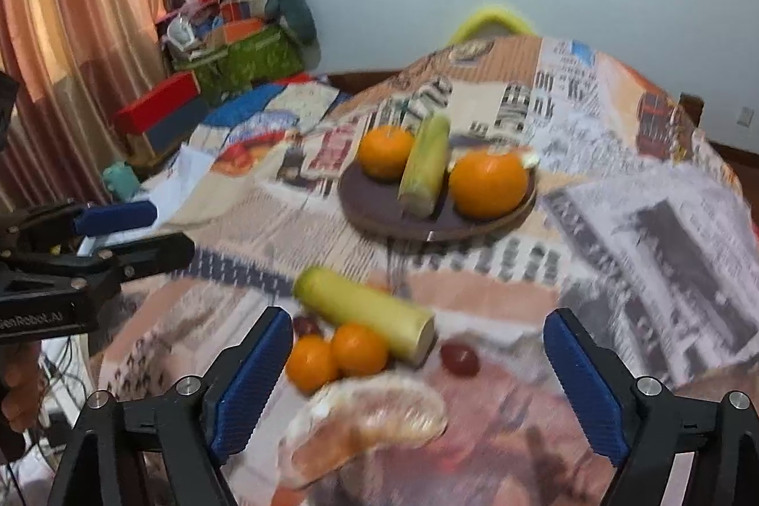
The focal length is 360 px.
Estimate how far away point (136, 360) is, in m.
0.215
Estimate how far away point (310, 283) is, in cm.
24.3
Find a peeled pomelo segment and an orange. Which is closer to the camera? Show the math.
Peeled pomelo segment: at (348, 419), depth ~ 17.0 cm
Orange: at (488, 181), depth ~ 27.3 cm
Comparison: 17.0 < 27.3
Closer: peeled pomelo segment
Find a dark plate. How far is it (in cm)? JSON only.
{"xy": [370, 204], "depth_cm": 33.6}
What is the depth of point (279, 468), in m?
0.154
